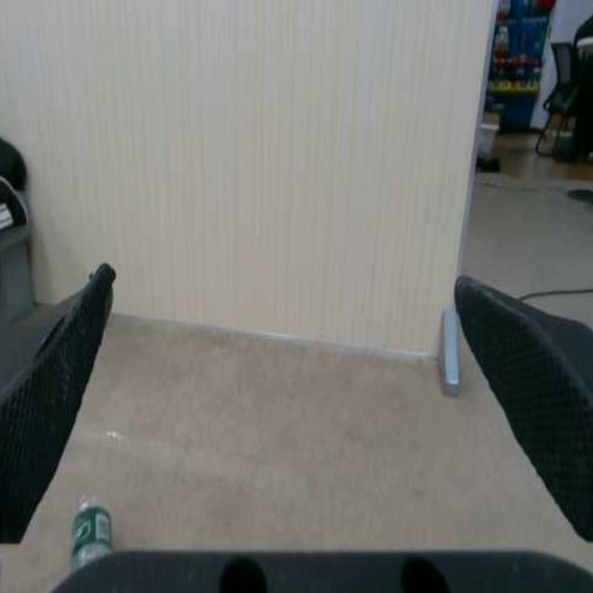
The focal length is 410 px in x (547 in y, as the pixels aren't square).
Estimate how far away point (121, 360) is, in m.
1.041
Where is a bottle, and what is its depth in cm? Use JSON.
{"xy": [91, 534], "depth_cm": 56.9}
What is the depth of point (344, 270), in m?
1.045
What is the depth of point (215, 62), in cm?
98.4
